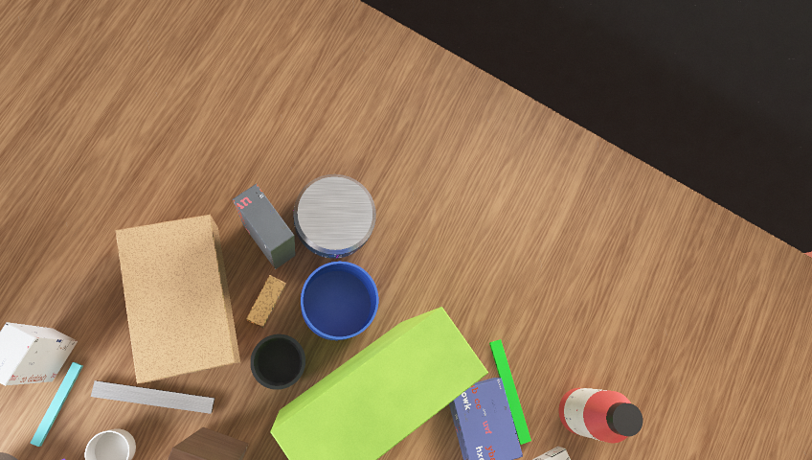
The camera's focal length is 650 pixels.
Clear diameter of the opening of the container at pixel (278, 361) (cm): 5 centimetres
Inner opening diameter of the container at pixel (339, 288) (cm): 7 centimetres
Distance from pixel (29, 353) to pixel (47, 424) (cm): 11 centimetres
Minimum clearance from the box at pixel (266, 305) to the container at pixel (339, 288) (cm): 2 centimetres
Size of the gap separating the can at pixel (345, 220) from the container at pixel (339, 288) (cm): 1 centimetre
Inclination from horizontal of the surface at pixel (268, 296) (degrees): 0 deg
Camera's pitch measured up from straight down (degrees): 14 deg
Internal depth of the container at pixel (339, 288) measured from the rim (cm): 5 centimetres
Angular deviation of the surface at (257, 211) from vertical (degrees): 90 deg
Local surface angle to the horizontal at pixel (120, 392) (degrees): 0 deg
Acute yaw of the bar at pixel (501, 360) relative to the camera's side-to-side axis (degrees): 74 deg
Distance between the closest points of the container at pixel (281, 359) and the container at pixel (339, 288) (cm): 2 centimetres
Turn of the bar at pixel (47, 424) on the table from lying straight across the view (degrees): 68 deg
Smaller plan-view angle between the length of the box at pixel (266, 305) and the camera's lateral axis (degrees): 64 deg
